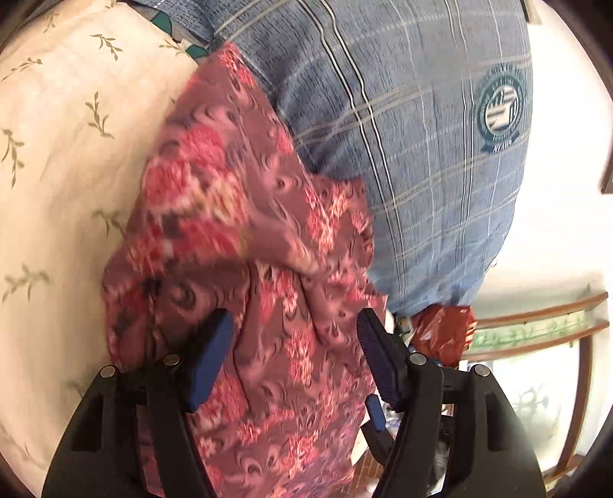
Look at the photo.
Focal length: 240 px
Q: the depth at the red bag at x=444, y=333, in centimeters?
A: 67.4
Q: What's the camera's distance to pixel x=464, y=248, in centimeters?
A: 46.0
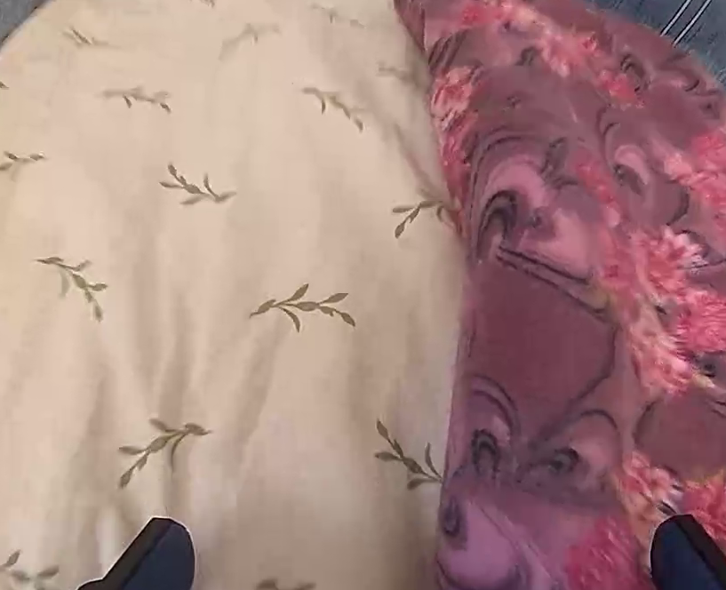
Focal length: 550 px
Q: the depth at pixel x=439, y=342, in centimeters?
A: 14.5
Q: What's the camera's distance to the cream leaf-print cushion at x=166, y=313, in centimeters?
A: 13.3
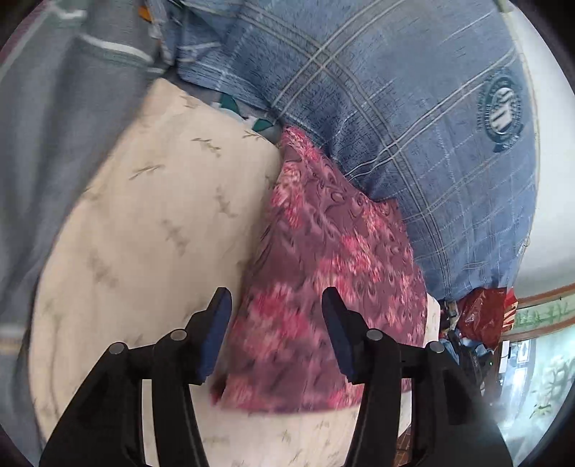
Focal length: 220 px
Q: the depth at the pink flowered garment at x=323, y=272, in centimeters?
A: 18.2
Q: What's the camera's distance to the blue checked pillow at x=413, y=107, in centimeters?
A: 20.9
